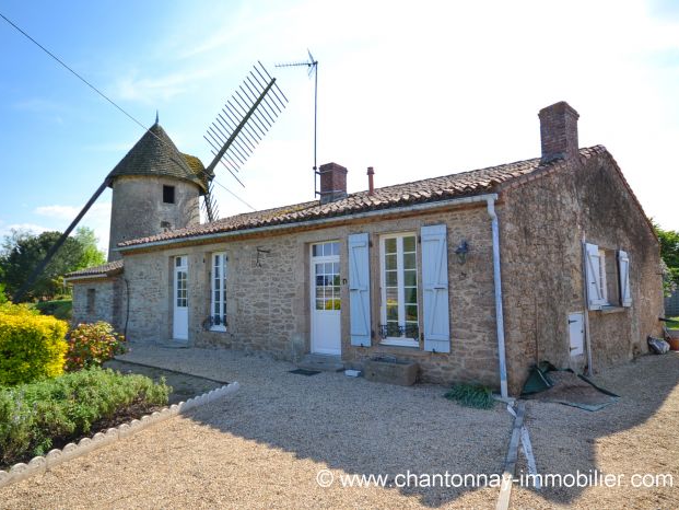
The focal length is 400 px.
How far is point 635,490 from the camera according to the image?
3408mm

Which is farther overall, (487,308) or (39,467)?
(487,308)

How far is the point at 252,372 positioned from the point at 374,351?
90.7 inches

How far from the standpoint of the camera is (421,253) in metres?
6.68

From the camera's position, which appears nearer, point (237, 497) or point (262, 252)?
point (237, 497)

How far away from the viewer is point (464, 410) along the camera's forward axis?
5271 millimetres

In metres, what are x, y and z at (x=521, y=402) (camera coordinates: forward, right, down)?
(5.67, 2.49, 2.03)

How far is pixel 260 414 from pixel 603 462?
12.2 ft

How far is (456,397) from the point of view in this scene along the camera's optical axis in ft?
18.9

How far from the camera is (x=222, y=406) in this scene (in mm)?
5494

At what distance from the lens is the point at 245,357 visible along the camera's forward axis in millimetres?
8884

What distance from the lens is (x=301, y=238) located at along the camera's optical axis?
8.33 m

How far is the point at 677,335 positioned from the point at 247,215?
42.2ft

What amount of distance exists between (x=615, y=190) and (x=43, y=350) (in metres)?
12.2

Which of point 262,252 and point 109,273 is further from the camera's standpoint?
point 109,273

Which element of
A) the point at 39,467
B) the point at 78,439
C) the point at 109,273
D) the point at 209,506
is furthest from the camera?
the point at 109,273

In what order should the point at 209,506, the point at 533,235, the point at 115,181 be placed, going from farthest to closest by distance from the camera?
the point at 115,181
the point at 533,235
the point at 209,506

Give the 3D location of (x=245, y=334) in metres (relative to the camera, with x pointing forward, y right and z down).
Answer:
(9.19, -2.16, 1.82)

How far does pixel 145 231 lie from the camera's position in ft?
54.8

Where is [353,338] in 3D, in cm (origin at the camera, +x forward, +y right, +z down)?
(730, 25, 151)

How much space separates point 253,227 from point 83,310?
9450mm

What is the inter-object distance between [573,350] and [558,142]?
12.9 feet

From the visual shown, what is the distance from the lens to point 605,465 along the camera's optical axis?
3.88 m
